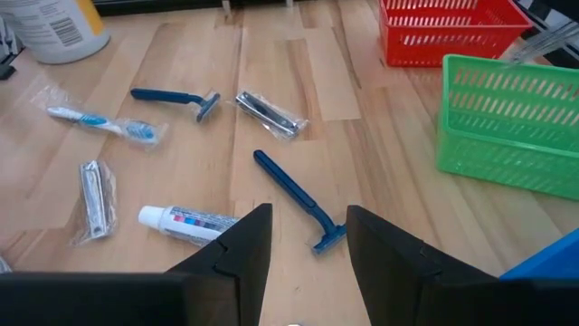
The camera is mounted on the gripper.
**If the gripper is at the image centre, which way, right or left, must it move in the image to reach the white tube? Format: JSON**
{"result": "left"}

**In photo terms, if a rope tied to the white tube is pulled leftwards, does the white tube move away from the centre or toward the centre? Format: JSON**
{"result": "away from the centre"}

